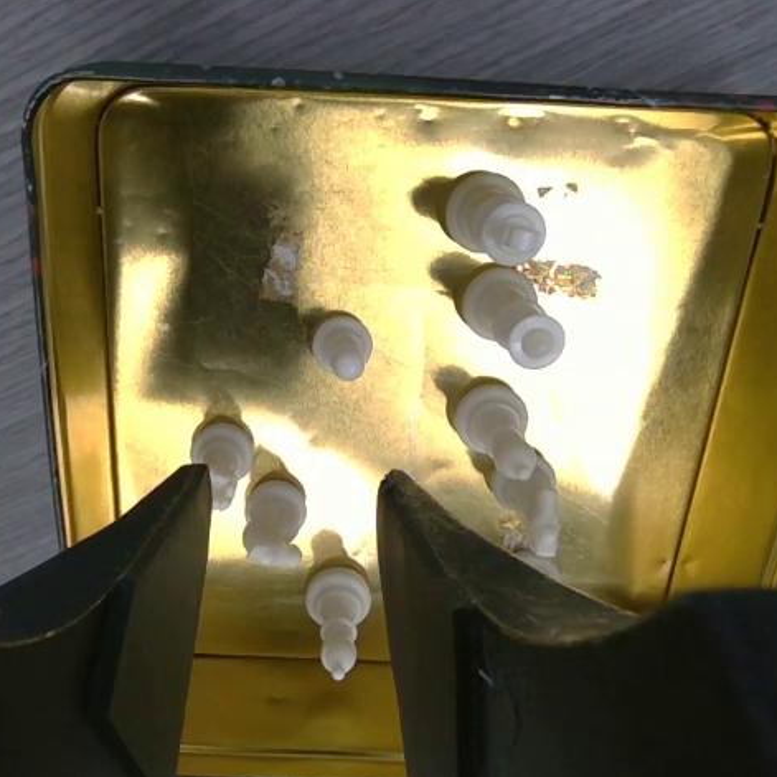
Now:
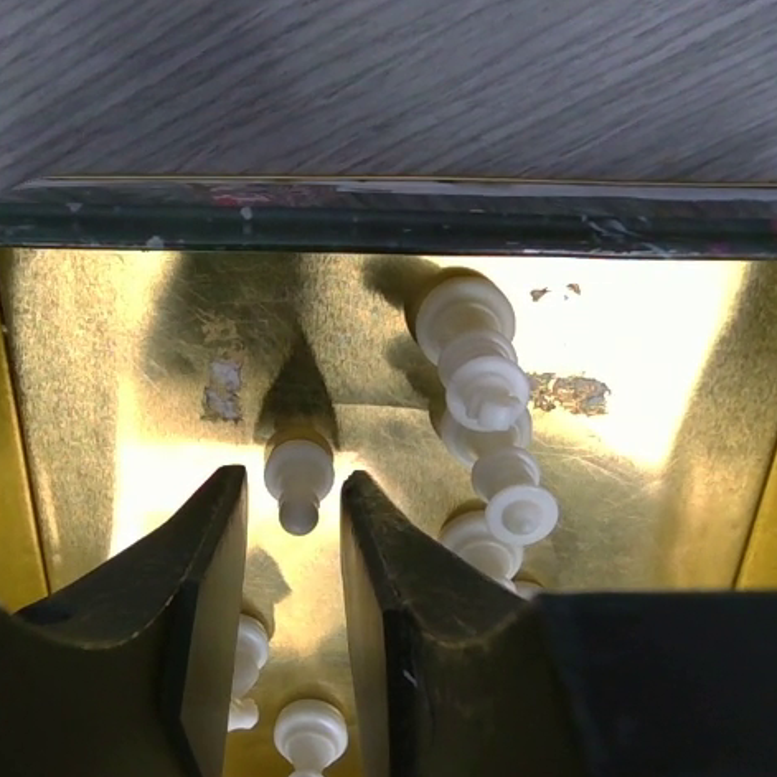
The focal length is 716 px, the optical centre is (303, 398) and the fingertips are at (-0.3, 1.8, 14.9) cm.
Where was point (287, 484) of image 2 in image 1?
[336, 345]
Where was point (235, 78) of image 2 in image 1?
[306, 6]
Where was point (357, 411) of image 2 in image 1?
[393, 292]
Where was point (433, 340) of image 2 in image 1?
[461, 222]
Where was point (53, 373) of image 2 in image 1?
[140, 247]
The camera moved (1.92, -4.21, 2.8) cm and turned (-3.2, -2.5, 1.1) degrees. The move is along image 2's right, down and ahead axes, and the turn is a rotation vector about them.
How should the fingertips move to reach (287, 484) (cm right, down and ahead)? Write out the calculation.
Match in image 1: (336, 345)
Lens distortion: small
With the camera's turn undone = (336, 345) rotated by (3.2, 2.5, -1.1) degrees = (366, 303)
Disparity in y = 303 − 484 = -181 px
Pixels from centre = 303 − 398 = -95 px
Depth = (focal length × move down − pixels from centre × move ahead) ÷ disparity = (716 × (-4.21) − (-95) × 2.8) ÷ (-181) = (-3014.36 − (-266)) ÷ (-181) = -2748.36 ÷ (-181) = 15.2 cm
Right of the camera = (x − centre x) × depth ÷ focal length = (287 − 303) × 15.2 ÷ 716 = -0.3 cm
Down from the camera = (y − centre y) × depth ÷ focal length = (484 − 398) × 15.2 ÷ 716 = 1.8 cm
From the fingertips = (right, down, depth) − fingertips = (-0.3, 1.8, 15.2) − (-0.3, 1.8, 14.9) = (0.0, 0.0, 0.3) cm
Would the fingertips close on that exact spot? yes
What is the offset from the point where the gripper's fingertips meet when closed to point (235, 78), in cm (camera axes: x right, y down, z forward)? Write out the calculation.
Match in image 1: (306, 6)
Lens distortion: small
With the camera's turn undone = (306, 6) rotated by (3.2, 2.5, -1.1) degrees = (330, -48)
Disparity in y = -48 − 78 = -126 px
Pixels from centre = -48 − 398 = -446 px
Depth = (focal length × move down − pixels from centre × move ahead) ÷ disparity = (716 × (-4.21) − (-446) × 2.8) ÷ (-126) = (-3014.36 − (-1248.8)) ÷ (-126) = -1765.56 ÷ (-126) = 14.0 cm
Right of the camera = (x − centre x) × depth ÷ focal length = (235 − 303) × 14.0 ÷ 716 = -1.3 cm
Down from the camera = (y − centre y) × depth ÷ focal length = (78 − 398) × 14.0 ÷ 716 = -6.3 cm
From the fingertips = (right, down, depth) − fingertips = (-1.3, -6.3, 14.0) − (-0.3, 1.8, 14.9) = (-1.0, -8.1, -0.9) cm
Would the fingertips close on that exact spot? no
